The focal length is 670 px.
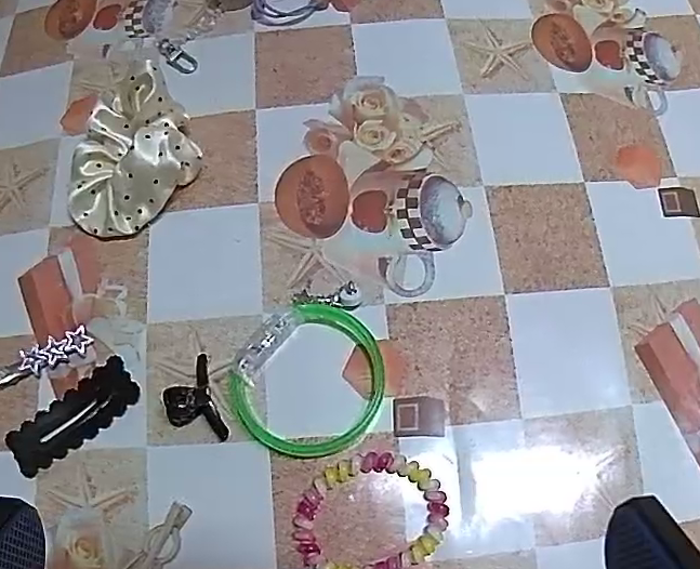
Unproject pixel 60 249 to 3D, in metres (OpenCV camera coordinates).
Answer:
(-0.168, -0.022, 0.361)

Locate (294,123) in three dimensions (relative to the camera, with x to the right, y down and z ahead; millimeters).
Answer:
(-32, -96, 388)

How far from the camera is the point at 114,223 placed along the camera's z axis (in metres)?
0.354

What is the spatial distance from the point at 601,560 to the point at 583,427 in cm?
6.9

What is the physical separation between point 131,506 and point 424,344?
171 mm

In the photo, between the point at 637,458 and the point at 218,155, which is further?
the point at 218,155

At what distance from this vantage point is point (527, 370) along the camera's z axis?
1.089ft

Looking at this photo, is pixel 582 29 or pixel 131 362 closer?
pixel 131 362

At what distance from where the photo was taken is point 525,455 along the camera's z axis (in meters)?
0.316

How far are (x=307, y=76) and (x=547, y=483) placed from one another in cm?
27.5

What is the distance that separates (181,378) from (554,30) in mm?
326

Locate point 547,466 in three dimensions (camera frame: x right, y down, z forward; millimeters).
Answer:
(99, 90, 314)

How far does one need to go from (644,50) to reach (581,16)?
0.050 m

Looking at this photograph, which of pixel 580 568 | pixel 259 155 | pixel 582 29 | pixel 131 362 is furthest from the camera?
pixel 582 29

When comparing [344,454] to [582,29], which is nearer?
[344,454]

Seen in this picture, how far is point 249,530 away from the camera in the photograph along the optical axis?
0.305m

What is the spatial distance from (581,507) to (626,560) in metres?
0.228

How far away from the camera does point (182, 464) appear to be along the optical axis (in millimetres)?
317

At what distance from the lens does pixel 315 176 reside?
375 millimetres

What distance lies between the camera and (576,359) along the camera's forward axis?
1.094ft

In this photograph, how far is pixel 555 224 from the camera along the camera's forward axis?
0.361 meters

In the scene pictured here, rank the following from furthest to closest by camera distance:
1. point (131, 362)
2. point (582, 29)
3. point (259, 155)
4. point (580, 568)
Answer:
point (582, 29) > point (259, 155) > point (131, 362) > point (580, 568)

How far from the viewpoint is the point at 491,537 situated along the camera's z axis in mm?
302
